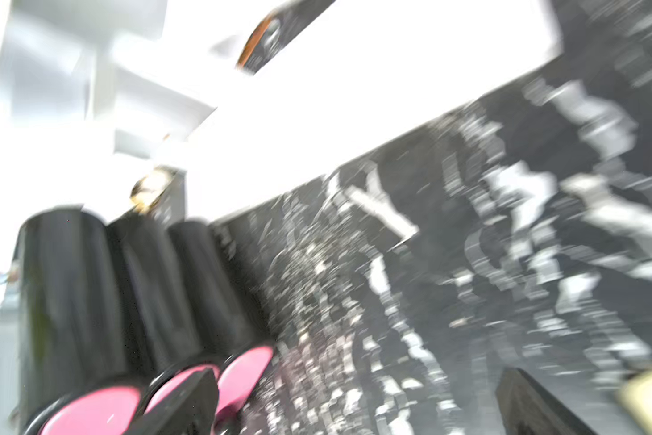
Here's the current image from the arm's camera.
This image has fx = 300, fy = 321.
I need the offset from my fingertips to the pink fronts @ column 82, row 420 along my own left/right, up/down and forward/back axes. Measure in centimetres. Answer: Left 18.5 cm, down 11.6 cm, forward 5.7 cm.
